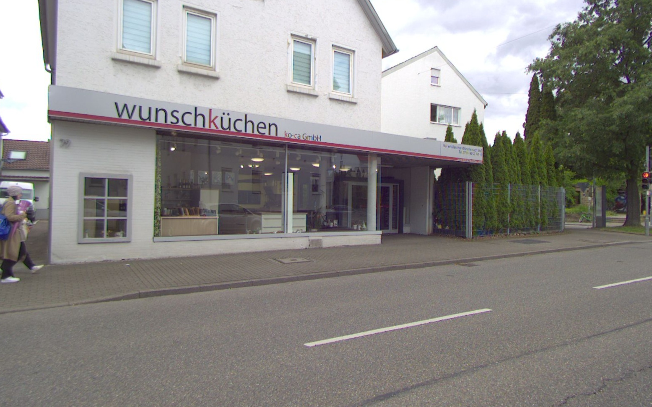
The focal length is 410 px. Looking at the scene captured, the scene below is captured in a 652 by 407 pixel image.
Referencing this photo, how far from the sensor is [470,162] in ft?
54.3

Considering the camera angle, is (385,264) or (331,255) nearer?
(385,264)

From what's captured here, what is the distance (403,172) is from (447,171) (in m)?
2.26

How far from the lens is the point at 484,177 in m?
16.8

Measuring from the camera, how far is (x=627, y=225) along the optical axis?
22.1 meters

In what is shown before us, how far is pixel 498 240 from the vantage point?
1458 cm

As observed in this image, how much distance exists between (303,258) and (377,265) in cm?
178

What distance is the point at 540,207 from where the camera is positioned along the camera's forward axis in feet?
62.9

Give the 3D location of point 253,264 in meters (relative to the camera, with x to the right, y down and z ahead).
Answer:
(-1.60, 1.29, 9.12)

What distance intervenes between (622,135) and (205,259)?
23.5 m

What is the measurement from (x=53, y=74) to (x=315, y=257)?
6.97 meters

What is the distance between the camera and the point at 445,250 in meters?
12.1

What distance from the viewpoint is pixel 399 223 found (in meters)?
18.3

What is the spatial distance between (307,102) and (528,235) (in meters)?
10.2

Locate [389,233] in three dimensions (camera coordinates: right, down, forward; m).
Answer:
(2.49, 1.12, 16.26)

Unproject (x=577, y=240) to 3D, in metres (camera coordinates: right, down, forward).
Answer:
(9.14, 1.28, 15.27)

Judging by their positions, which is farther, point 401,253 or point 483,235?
point 483,235

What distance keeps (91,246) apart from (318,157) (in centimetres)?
898

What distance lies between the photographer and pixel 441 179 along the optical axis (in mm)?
17459

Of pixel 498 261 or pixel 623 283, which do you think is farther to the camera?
pixel 498 261

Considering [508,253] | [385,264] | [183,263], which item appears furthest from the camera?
[508,253]

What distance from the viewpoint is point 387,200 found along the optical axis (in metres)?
18.1

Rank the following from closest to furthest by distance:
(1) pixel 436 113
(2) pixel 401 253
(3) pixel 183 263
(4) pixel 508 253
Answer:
(3) pixel 183 263
(2) pixel 401 253
(4) pixel 508 253
(1) pixel 436 113
